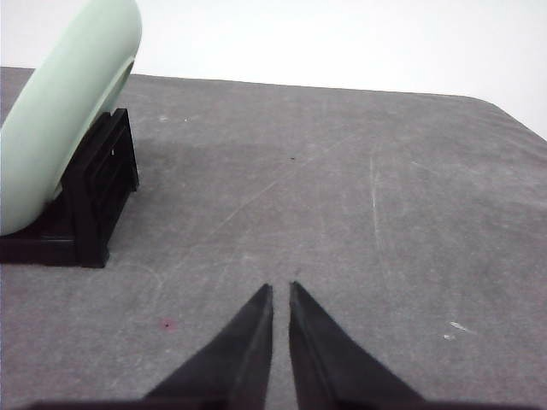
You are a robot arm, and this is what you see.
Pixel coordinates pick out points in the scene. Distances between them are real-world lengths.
Pixel (358, 105) and pixel (486, 215): distance?

Around 31.1 cm, point to point.

Roughly how far is pixel (528, 334) from pixel (155, 76) in the actual scene?

About 64.0 cm, straight-line.

Does pixel (486, 215) or pixel (431, 127) sit farther from the camera?

Pixel (431, 127) is further away.

Compute the depth of pixel (528, 334) in camera coordinates.

Roughly 26.3 cm.

From the camera, how far is pixel (155, 76)?

Close to 67.1 cm.

Along the camera's viewing axis, how much farther is pixel (358, 105) than pixel (298, 181)?

22.1 cm.

How much distance separates the camera from pixel (15, 302)?

Approximately 25.1 cm.

